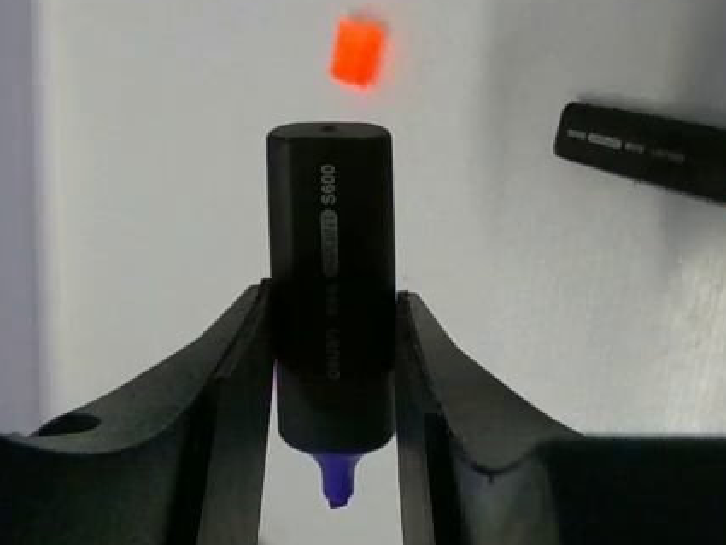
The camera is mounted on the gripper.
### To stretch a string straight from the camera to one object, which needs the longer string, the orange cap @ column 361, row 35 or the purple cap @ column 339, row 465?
the orange cap

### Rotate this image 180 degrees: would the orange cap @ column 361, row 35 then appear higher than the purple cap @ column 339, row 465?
no

